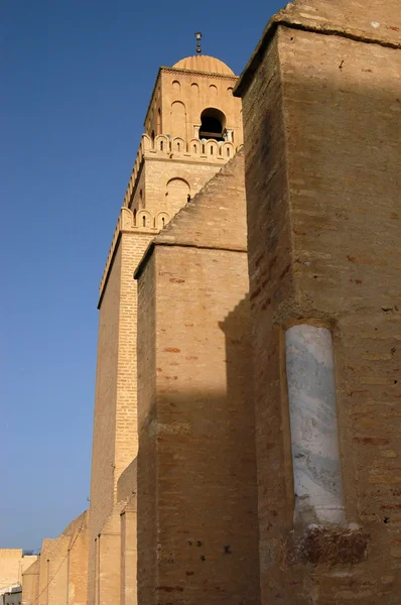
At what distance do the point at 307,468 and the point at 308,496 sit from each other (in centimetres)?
17

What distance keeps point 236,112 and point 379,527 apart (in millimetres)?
20559

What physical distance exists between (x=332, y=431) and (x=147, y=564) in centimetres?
381

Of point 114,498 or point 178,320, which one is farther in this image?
point 114,498

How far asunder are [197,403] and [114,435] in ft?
31.1

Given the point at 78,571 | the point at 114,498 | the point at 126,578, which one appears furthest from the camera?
the point at 78,571

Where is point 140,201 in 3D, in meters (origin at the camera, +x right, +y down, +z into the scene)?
(-1.68, -2.84, 21.44)

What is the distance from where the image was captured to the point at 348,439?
16.1ft

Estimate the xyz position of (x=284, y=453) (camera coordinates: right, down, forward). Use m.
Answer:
(0.56, 0.99, 5.05)

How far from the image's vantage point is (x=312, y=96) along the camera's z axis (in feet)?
19.3

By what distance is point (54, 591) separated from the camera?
72.8ft

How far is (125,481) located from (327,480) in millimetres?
11076

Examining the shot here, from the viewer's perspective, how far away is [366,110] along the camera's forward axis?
5996mm

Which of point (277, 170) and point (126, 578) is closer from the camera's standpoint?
point (277, 170)

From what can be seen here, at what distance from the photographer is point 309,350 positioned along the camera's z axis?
5.07 meters

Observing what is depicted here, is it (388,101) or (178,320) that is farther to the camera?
(178,320)

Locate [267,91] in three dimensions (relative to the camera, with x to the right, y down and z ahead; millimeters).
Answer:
(536, -1689, 6125)

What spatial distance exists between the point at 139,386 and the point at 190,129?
51.3 ft

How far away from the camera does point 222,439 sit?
27.0 ft

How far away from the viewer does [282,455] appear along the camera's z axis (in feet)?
16.8

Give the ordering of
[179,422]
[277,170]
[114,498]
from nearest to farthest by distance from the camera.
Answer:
1. [277,170]
2. [179,422]
3. [114,498]

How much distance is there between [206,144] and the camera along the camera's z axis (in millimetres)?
21812

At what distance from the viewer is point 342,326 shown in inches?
204
